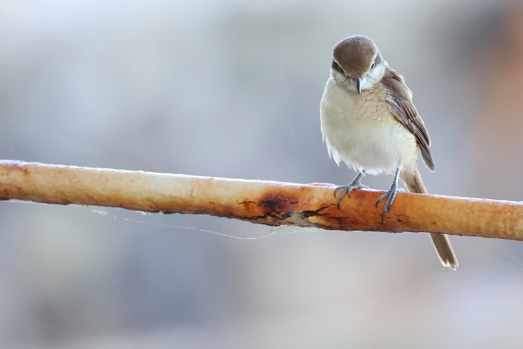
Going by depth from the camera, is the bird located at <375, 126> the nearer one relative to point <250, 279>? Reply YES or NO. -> YES
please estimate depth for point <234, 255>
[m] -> 0.671
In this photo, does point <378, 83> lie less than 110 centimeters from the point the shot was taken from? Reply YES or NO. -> YES
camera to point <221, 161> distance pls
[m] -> 0.683
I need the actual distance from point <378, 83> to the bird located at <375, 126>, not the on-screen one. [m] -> 0.032
